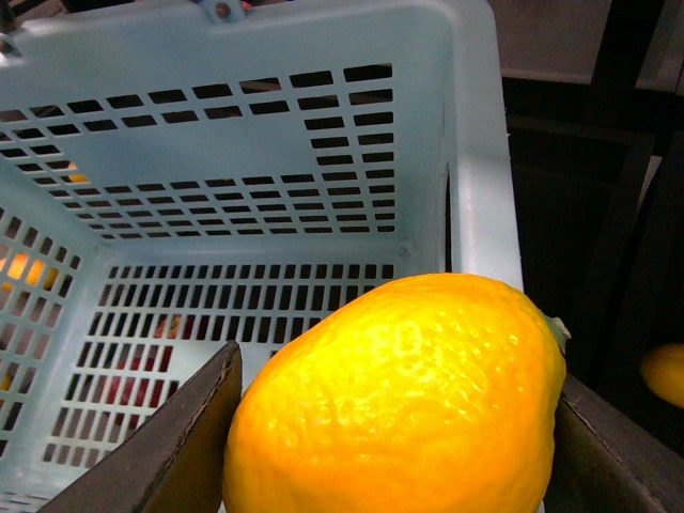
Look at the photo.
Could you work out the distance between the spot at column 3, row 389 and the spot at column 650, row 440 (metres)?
about 0.418m
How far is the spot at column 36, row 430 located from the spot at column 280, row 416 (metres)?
about 0.387m
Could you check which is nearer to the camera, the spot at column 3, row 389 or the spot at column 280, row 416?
the spot at column 280, row 416
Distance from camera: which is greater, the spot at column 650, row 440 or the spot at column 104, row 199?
the spot at column 104, row 199
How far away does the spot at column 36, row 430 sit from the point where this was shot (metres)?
about 0.349m
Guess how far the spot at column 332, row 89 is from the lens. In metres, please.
about 0.239m
